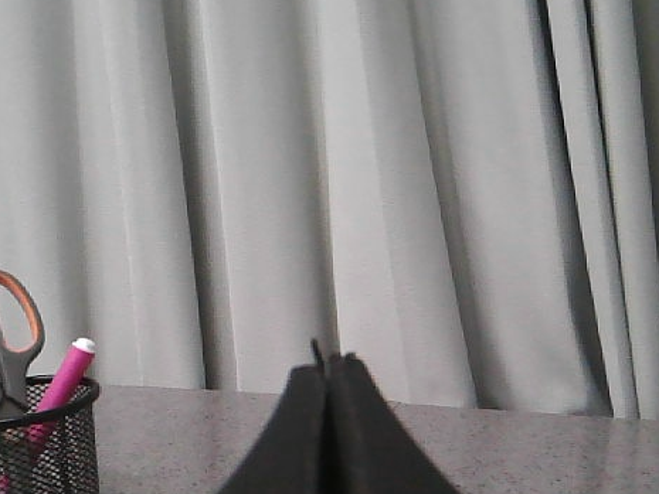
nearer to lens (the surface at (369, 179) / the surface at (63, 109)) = the surface at (369, 179)
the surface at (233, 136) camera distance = 70 centimeters
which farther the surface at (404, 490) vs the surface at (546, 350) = the surface at (546, 350)
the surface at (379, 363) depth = 68 centimeters
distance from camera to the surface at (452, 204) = 68 centimeters
